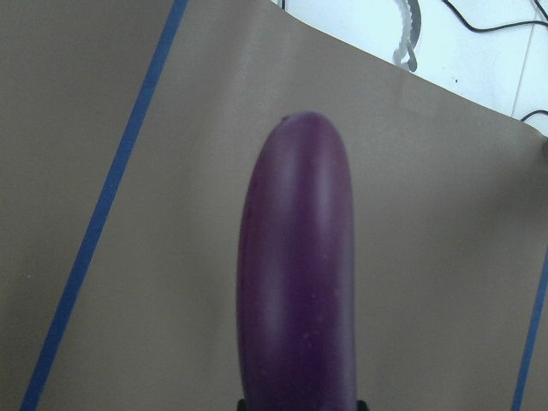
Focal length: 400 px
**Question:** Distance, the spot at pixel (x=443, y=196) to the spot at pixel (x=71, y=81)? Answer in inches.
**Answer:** 12.5 inches

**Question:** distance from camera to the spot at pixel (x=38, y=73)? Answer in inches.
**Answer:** 11.2 inches

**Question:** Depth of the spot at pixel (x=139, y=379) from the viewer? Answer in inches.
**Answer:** 11.5 inches

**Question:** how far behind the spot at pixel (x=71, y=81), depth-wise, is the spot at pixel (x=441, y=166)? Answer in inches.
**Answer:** 2.7 inches

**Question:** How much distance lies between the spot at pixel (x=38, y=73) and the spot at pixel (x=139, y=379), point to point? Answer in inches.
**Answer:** 9.2 inches

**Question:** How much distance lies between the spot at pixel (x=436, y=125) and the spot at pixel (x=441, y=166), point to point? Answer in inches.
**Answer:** 1.5 inches

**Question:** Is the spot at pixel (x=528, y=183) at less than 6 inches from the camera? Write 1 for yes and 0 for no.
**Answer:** 0

